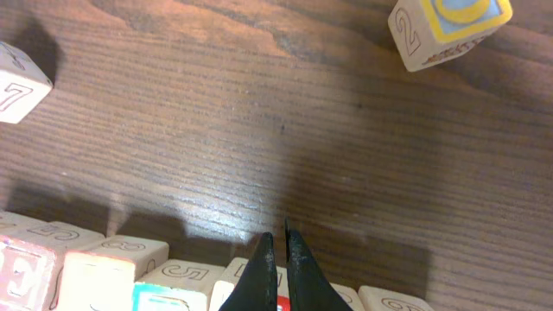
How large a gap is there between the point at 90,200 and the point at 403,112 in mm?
164

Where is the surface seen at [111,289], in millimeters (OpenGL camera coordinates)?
(-64, -53, -109)

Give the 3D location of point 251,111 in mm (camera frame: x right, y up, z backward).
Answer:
(-11, 22, -140)

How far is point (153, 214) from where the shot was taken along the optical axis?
141 mm

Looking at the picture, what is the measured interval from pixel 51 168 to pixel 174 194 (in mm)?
70

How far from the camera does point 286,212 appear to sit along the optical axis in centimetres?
13.5

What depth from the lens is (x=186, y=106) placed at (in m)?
0.144

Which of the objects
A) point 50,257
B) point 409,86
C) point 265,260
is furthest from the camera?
point 409,86

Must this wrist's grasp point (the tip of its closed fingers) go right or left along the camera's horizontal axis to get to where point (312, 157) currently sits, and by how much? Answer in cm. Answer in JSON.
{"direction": "right", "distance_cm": 1.9}

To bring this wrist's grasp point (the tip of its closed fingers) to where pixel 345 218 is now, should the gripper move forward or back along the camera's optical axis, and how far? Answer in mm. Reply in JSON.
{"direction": "forward", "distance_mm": 37}

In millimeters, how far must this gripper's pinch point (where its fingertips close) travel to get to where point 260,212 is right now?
42

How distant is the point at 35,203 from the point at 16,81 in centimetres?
6.3

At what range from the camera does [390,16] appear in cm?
13.3

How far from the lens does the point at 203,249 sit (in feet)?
0.451

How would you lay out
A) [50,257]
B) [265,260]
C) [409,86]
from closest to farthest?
[265,260] < [50,257] < [409,86]

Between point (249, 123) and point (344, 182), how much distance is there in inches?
2.14

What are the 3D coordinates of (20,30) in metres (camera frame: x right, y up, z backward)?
(-0.142, 0.069, -0.156)

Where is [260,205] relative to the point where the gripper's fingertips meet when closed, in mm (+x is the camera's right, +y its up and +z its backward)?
(-6, 10, -42)

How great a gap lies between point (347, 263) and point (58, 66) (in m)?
0.183

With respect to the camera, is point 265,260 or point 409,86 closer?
point 265,260

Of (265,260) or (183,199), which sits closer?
(265,260)

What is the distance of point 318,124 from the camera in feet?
0.449

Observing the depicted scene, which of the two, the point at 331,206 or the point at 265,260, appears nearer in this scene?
the point at 265,260

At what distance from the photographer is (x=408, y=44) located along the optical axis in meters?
0.124

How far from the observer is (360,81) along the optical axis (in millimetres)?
136

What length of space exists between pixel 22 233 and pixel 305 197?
12.7 cm

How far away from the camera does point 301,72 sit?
13.9 cm
